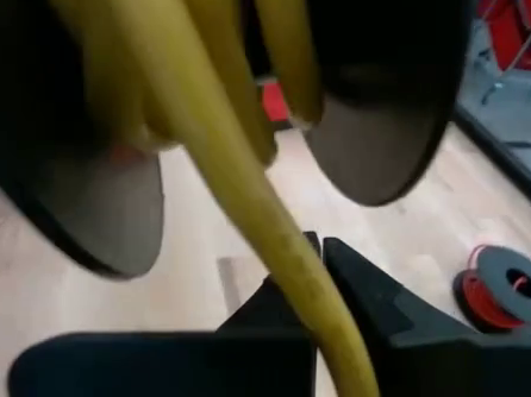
For the gripper to line up with the small red-and-black spool located at (x=510, y=297), what vertical move in the tool frame is needed in m?
Answer: 0.106 meters down.
The small red-and-black spool located at (x=510, y=297) right of the gripper? Return a boolean.
Answer: True
Along the approach direction, how far must the gripper still advance to reach the small red-and-black spool located at (x=510, y=297) in m?
Answer: 0.119 meters.
